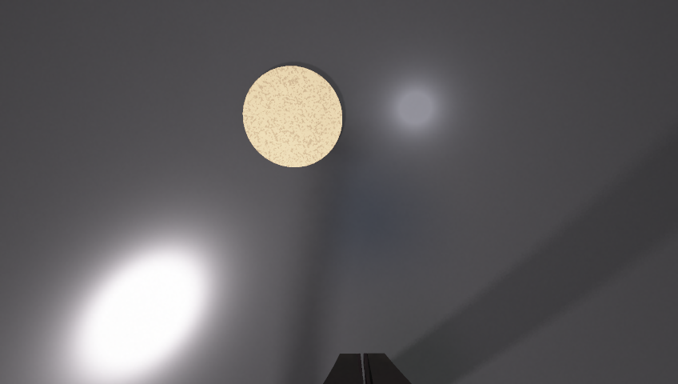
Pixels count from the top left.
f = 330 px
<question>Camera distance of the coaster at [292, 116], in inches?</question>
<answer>12.8 inches or so.</answer>
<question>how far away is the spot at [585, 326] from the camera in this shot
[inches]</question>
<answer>It's about 16.2 inches away.</answer>
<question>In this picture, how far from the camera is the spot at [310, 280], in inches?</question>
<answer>Maybe 15.1 inches.</answer>
